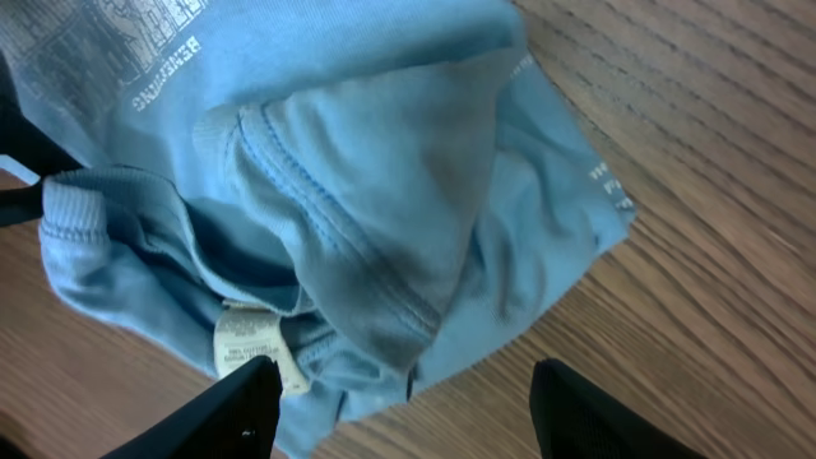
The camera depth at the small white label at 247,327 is 0.15 m.
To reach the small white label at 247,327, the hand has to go left.
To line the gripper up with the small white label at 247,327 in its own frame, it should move 0.06 m left and 0.02 m down.
